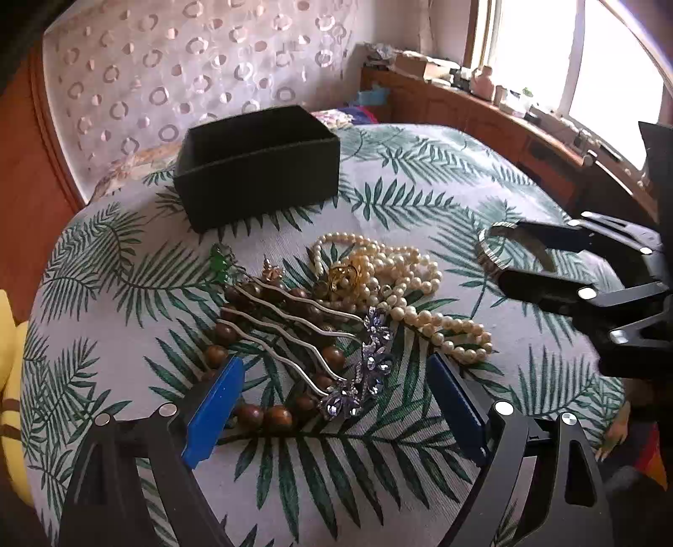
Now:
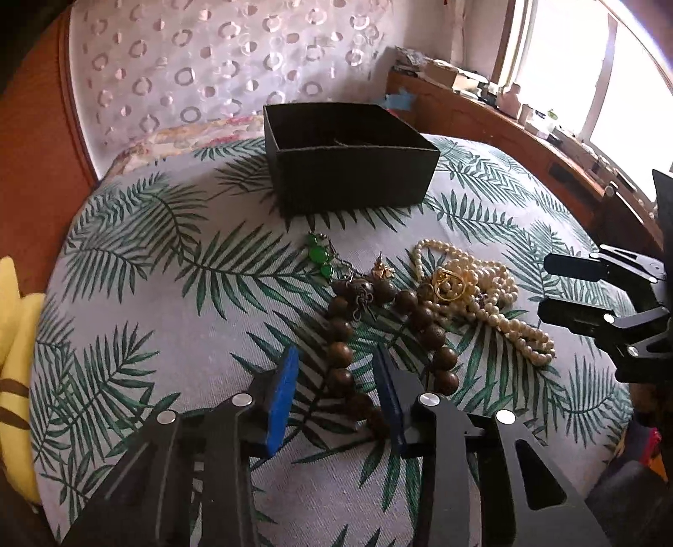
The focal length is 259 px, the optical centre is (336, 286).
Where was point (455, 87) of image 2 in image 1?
[426, 76]
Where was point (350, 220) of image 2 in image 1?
[256, 226]
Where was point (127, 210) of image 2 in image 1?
[87, 240]
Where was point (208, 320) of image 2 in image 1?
[132, 329]
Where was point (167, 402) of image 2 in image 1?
[103, 397]
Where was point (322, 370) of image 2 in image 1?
[205, 369]
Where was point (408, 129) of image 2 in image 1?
[318, 124]
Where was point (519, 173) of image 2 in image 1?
[475, 150]
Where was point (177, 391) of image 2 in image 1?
[109, 388]
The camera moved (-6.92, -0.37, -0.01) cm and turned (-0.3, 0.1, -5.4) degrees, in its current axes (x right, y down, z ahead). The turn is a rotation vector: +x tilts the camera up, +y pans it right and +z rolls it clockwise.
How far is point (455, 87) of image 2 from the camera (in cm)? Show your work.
Same point in image 1: (426, 76)
Lens distortion: too large to triangulate
Depth by eye ~ 116.6 cm
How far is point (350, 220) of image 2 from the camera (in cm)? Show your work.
Same point in image 1: (256, 226)
Lens distortion: small
Without the rotation = (256, 226) rotated by (0.3, -0.1, 5.4) degrees = (261, 217)
Shift in x = 261 - 350 = -89 px
Pixels from centre = 261 - 336 = -75 px
Depth = (focal length * move right - pixels from centre * move ahead) / shift = (259 * (-6.92) - (-75) * (-0.01)) / (-89) = (-1792.28 - 0.75) / (-89) = -1793.03 / (-89) = 20.1 cm
